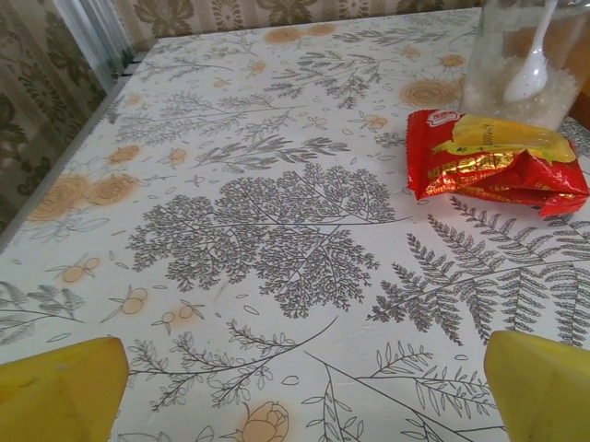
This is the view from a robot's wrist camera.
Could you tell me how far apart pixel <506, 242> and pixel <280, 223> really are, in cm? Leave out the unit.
12
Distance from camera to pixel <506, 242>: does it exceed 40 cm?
no
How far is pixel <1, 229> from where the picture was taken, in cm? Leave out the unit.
29
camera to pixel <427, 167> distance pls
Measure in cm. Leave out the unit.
18
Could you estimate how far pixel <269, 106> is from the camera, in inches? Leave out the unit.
11
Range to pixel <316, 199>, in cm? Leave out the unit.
22
